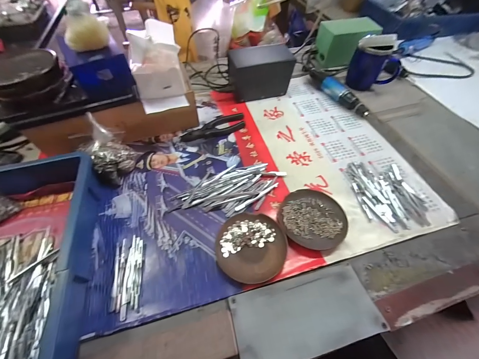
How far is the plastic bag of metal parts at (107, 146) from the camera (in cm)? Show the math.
Edge pixels: (85, 114), (138, 158)
True size parallel to the image plane ≈ 13.7 cm
Size in pixels = √((138 - 85)² + (158 - 114)²) = 69 px
Focal length ≈ 220 px
Depth = focal length × true size / size in pixels = 220 × 13.7 / 69 = 43.7 cm
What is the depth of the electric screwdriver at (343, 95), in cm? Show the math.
Edge pixels: (310, 69), (367, 115)
True size parallel to the image plane ≈ 20.1 cm
Size in pixels = √((367 - 310)² + (115 - 69)²) = 73 px
Depth = focal length × true size / size in pixels = 220 × 20.1 / 73 = 60.6 cm
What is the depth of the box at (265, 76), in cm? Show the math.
Edge pixels: (227, 63), (295, 63)
True size parallel to the image plane ≈ 18.4 cm
Size in pixels = 295 - 227 = 68 px
Depth = focal length × true size / size in pixels = 220 × 18.4 / 68 = 59.5 cm
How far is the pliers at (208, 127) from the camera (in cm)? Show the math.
Edge pixels: (179, 136), (245, 123)
True size parallel to the image plane ≈ 16.3 cm
Size in pixels = √((245 - 179)² + (136 - 123)²) = 67 px
Depth = focal length × true size / size in pixels = 220 × 16.3 / 67 = 53.5 cm
